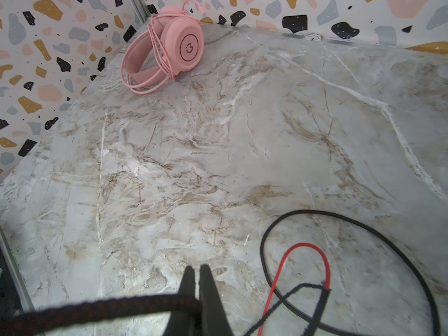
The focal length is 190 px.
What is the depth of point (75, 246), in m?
0.365
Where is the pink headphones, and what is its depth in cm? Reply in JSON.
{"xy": [174, 34], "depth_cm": 39.5}
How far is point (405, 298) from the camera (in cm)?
20.6
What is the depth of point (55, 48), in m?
0.558
